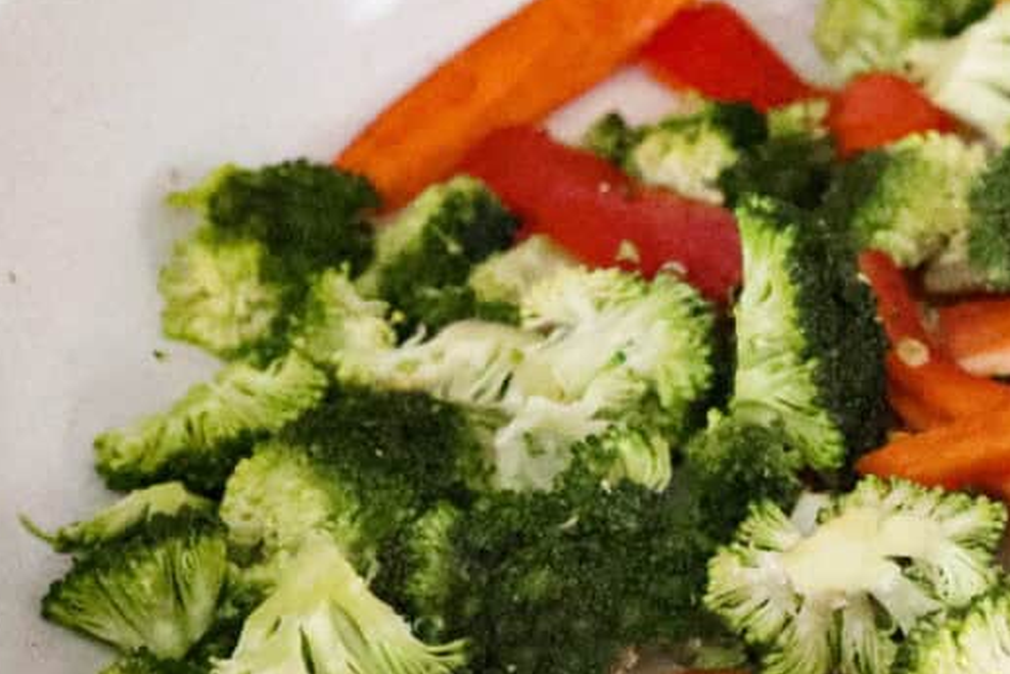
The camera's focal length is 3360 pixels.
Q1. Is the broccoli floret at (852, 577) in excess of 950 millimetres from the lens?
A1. no

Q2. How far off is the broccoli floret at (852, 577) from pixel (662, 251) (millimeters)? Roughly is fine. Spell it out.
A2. seventy-two millimetres

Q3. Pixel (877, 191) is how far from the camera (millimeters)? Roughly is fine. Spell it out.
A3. four hundred sixty-six millimetres

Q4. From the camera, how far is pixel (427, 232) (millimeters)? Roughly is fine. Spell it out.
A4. four hundred seventy-three millimetres

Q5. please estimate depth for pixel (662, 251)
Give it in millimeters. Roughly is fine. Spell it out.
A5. four hundred seventy-one millimetres

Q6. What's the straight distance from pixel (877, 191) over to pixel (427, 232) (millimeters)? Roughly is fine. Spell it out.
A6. sixty-four millimetres

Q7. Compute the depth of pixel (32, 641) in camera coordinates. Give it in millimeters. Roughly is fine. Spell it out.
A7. four hundred twenty-three millimetres

